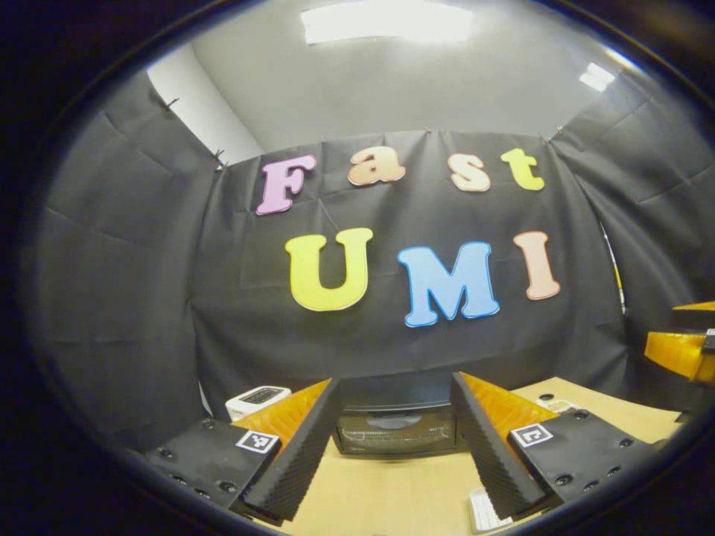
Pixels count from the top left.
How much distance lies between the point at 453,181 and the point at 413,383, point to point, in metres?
about 1.016 m
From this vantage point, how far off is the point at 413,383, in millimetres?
about 777 mm
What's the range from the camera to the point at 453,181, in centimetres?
about 99.4 cm
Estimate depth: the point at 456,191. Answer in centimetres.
about 97.8 cm
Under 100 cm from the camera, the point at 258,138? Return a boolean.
false
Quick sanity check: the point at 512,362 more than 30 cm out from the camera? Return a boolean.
true
